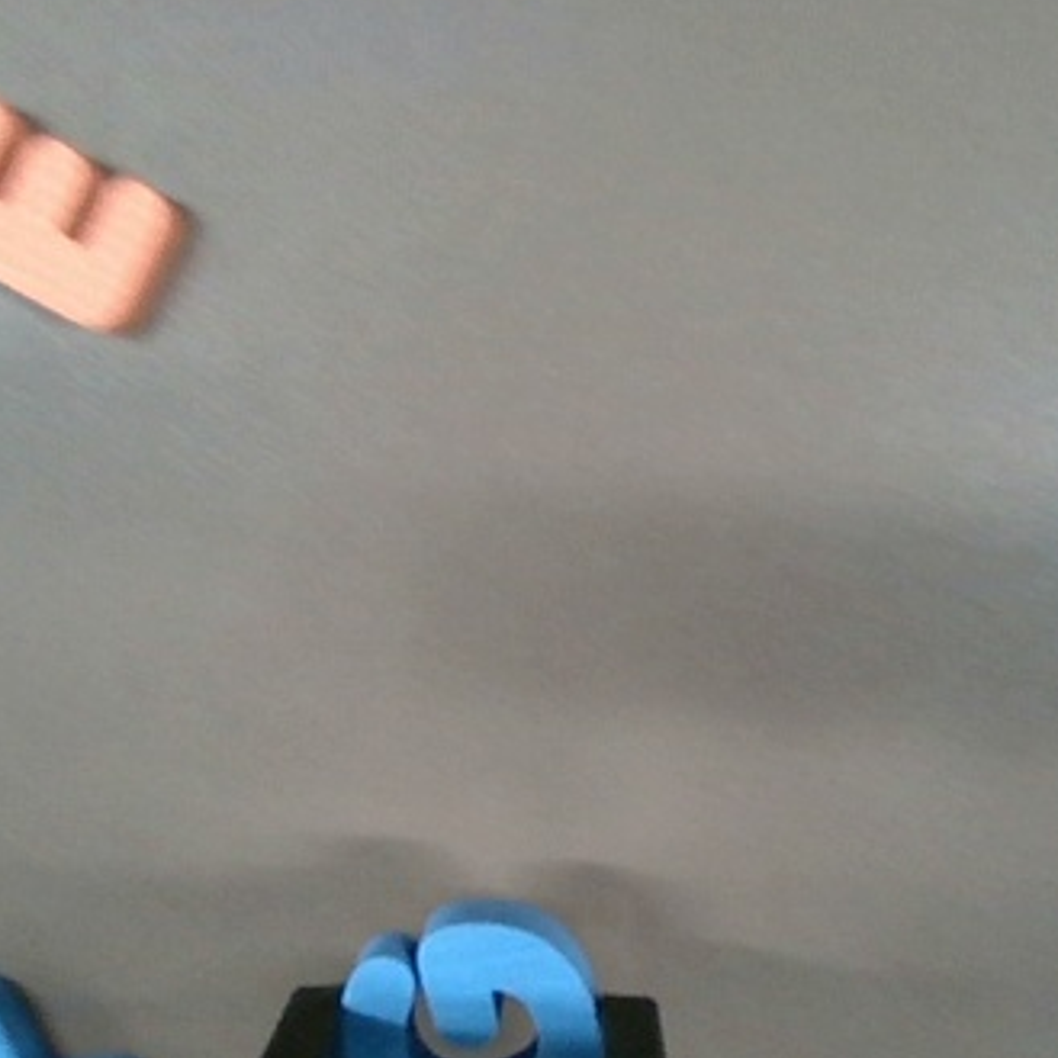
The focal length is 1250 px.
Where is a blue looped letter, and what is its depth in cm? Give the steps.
Location: (487, 953)
Edge pixels: (344, 1042), (597, 1018)
Span in pixels = √((597 − 344)² + (1042 − 1018)²) = 254 px
Actual span ≈ 3.0 cm
Distance from the camera = focal length × actual span / span in pixels = 1250 × 3.0 / 254 = 14.8 cm
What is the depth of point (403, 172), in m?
0.17
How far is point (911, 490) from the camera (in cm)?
17.4
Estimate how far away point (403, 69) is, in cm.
16.6
